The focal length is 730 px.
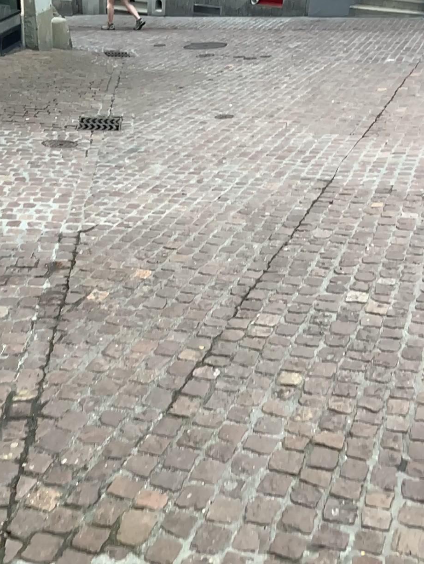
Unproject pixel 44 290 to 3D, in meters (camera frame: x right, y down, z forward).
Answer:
(-0.80, 0.04, 3.49)

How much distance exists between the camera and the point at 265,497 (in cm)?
217

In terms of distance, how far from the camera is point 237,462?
7.61ft

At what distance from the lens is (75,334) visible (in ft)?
10.2

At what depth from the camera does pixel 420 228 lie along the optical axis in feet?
13.2

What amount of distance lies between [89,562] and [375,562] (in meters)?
0.75

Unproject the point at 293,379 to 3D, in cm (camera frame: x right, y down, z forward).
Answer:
(30, 36, 272)

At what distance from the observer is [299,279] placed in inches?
138

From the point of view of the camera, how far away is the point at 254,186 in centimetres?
476

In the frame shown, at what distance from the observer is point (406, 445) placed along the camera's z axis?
7.71 feet

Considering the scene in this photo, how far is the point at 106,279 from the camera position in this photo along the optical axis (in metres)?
3.60

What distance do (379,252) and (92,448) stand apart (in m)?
1.96

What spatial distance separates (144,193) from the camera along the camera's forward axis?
4722 mm

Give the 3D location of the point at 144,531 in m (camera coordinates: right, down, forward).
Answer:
(-0.19, 0.69, 2.07)

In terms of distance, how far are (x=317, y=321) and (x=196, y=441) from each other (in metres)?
0.94

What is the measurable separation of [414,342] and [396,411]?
49cm
